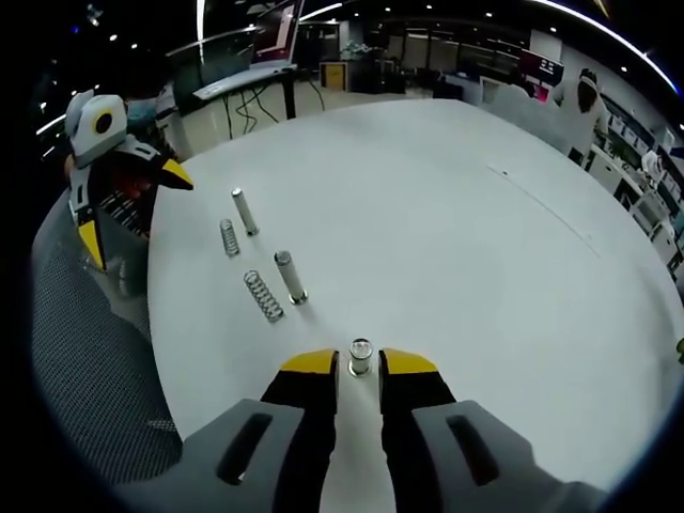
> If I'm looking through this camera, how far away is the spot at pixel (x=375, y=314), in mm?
Roughly 180 millimetres.
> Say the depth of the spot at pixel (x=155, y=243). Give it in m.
Roughly 0.246 metres.
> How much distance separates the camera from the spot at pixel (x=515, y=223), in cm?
Roughly 25.2 centimetres.
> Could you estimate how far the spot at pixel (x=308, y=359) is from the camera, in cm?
Roughly 9.5 centimetres.
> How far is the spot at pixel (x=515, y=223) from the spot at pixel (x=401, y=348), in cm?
Roughly 24.0 centimetres.
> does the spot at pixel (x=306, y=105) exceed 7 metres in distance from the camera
No.
